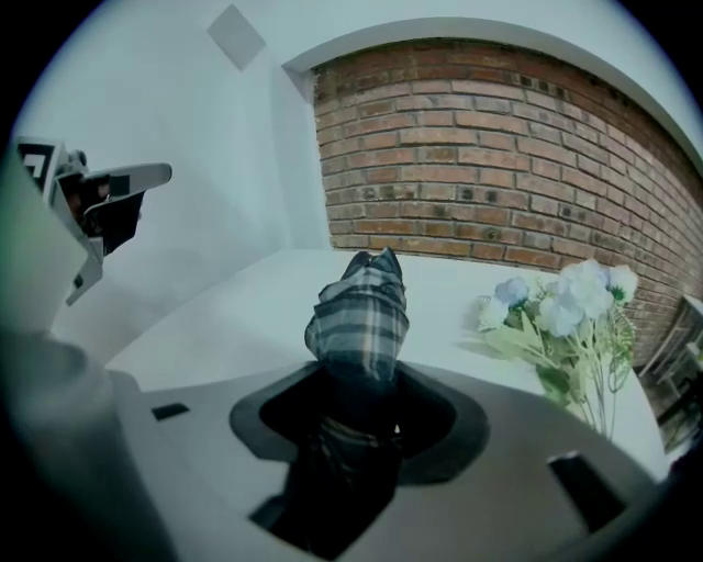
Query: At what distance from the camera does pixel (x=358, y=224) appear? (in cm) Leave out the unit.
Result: 62.4
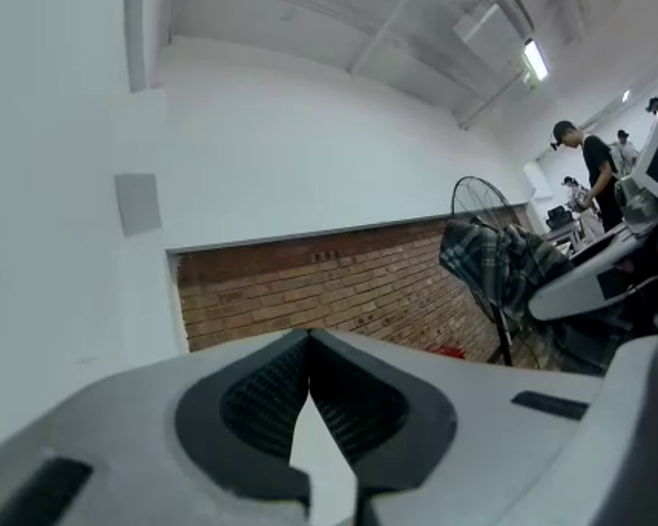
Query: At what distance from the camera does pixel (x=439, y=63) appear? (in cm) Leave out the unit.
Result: 218.3
